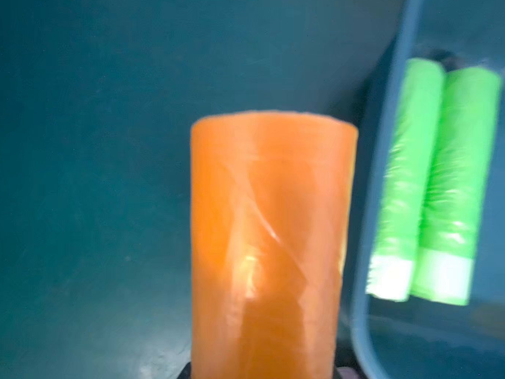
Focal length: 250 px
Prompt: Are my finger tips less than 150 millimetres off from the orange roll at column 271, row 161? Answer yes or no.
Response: Yes.

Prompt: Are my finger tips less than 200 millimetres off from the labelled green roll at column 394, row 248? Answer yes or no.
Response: Yes.

